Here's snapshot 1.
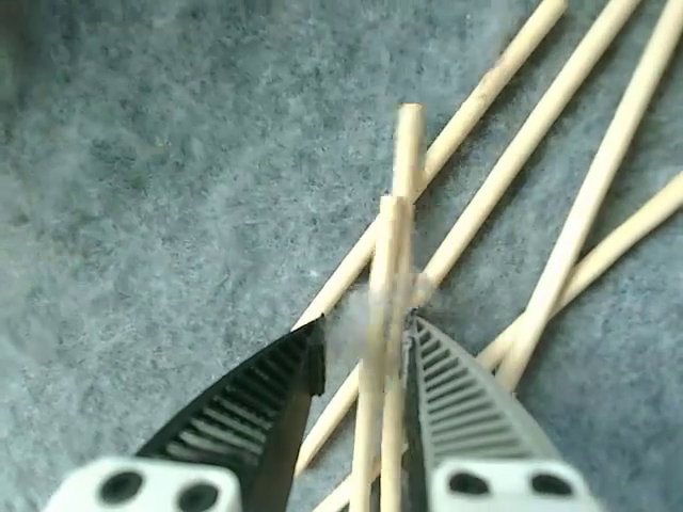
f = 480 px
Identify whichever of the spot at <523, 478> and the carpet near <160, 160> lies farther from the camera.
Of the spot at <523, 478> and the carpet near <160, 160>, the camera is farther from the carpet near <160, 160>.
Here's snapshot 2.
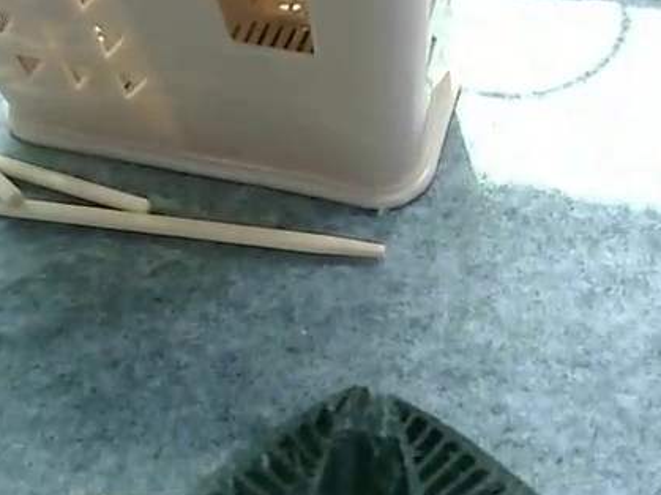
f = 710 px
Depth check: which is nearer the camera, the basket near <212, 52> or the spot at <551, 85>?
Checking the basket near <212, 52> against the spot at <551, 85>, the one with less depth is the basket near <212, 52>.
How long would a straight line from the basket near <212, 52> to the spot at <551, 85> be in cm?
The direct distance between the basket near <212, 52> and the spot at <551, 85> works out to 11.9 centimeters.
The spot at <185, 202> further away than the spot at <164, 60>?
Yes.
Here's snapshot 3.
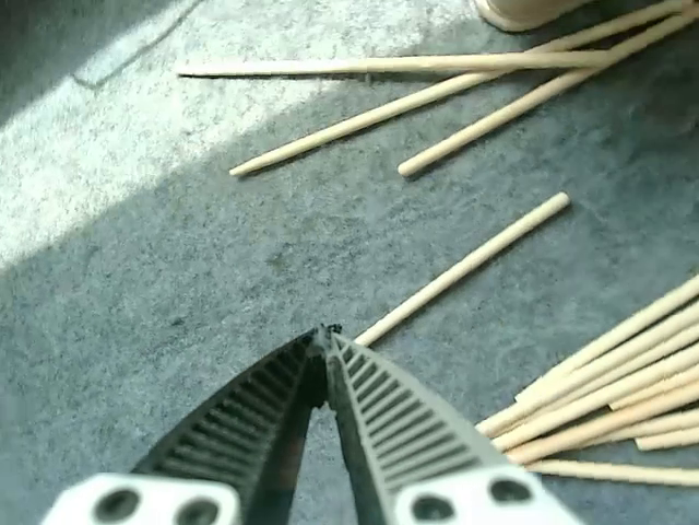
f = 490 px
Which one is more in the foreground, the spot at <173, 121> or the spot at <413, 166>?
Looking at the spot at <173, 121> and the spot at <413, 166>, what sits nearer the lens is the spot at <413, 166>.
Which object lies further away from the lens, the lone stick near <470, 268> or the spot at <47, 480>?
In terms of distance to the camera, between the lone stick near <470, 268> and the spot at <47, 480> the larger belongs to the spot at <47, 480>.
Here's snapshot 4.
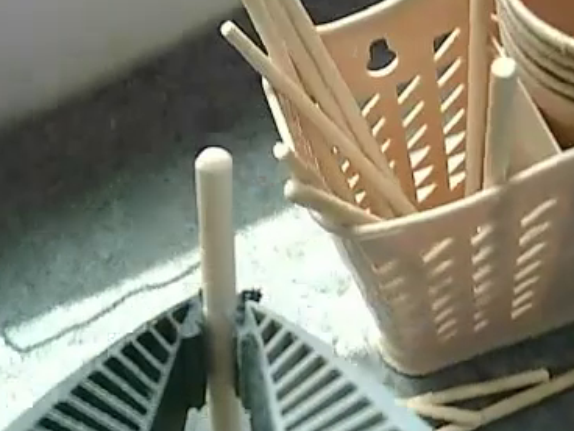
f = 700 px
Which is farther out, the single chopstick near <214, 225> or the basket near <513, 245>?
Given the single chopstick near <214, 225> and the basket near <513, 245>, the farther one from the lens is the basket.
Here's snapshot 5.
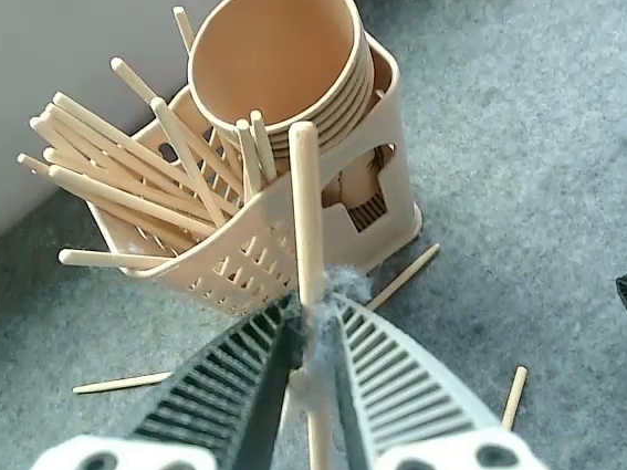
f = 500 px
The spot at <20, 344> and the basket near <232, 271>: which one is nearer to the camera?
In this photo, of the spot at <20, 344> and the basket near <232, 271>, the one closer to the camera is the basket near <232, 271>.
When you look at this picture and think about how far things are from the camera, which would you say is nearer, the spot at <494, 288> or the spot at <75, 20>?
Measured from the camera, the closer of the spot at <494, 288> and the spot at <75, 20> is the spot at <494, 288>.
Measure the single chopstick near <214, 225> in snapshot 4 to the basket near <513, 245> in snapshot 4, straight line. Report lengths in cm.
The single chopstick near <214, 225> in snapshot 4 and the basket near <513, 245> in snapshot 4 are 13.8 centimeters apart.
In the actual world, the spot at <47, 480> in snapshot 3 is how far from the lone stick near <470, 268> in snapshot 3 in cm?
The direct distance between the spot at <47, 480> in snapshot 3 and the lone stick near <470, 268> in snapshot 3 works out to 27.7 centimeters.
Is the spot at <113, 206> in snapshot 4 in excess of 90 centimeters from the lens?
No.
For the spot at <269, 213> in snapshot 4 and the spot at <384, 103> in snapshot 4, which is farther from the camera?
When the spot at <269, 213> in snapshot 4 and the spot at <384, 103> in snapshot 4 are compared by camera distance, the farther is the spot at <269, 213> in snapshot 4.
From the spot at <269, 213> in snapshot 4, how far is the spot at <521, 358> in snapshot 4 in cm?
The vector from the spot at <269, 213> in snapshot 4 to the spot at <521, 358> in snapshot 4 has a length of 14.6 centimeters.
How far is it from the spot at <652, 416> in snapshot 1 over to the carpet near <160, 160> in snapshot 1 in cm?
The straight-line distance between the spot at <652, 416> in snapshot 1 and the carpet near <160, 160> in snapshot 1 is 15.3 centimeters.
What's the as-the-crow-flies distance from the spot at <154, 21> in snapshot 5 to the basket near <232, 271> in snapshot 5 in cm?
Between the spot at <154, 21> in snapshot 5 and the basket near <232, 271> in snapshot 5, the distance is 26.9 centimeters.
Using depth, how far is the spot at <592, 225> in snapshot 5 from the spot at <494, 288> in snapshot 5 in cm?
The distance from the spot at <592, 225> in snapshot 5 to the spot at <494, 288> in snapshot 5 is 7.4 centimeters.
